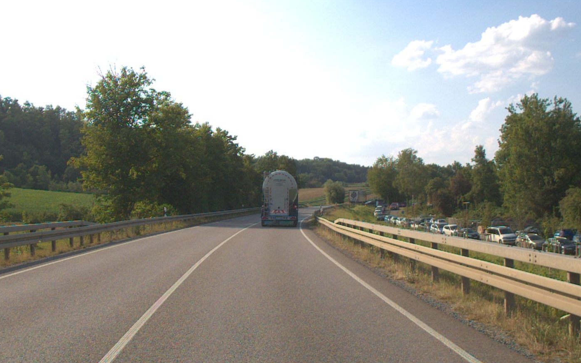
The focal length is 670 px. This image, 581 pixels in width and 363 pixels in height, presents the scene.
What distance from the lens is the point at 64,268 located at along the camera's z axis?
49.2ft

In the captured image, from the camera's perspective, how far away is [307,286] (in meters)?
12.2

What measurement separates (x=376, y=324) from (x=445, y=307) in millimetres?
2126

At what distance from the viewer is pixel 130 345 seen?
689cm

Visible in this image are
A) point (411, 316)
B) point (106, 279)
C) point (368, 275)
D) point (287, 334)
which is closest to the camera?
point (287, 334)

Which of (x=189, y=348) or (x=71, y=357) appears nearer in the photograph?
(x=71, y=357)

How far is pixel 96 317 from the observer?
8.57 metres

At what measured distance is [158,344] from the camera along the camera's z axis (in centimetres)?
701

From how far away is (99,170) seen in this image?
54.9 meters

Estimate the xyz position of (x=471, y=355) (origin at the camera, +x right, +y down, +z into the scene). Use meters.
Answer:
(1.82, 1.67, 6.84)

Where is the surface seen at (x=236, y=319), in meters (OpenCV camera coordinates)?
(-0.70, 1.71, 8.64)

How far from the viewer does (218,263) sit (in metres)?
16.5

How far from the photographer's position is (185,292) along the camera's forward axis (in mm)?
11197

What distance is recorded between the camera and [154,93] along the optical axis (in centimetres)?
5598

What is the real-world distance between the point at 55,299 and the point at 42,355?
3823mm

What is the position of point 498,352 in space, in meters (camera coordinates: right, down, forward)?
(2.15, 1.69, 7.03)

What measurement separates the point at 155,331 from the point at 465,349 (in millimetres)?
3431

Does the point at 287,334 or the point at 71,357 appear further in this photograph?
the point at 287,334

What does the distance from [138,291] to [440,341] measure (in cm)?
559

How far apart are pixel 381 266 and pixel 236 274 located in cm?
413

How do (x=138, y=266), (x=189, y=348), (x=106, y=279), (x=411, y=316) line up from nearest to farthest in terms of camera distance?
(x=189, y=348) → (x=411, y=316) → (x=106, y=279) → (x=138, y=266)

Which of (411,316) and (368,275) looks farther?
(368,275)

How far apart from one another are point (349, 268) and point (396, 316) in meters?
6.75
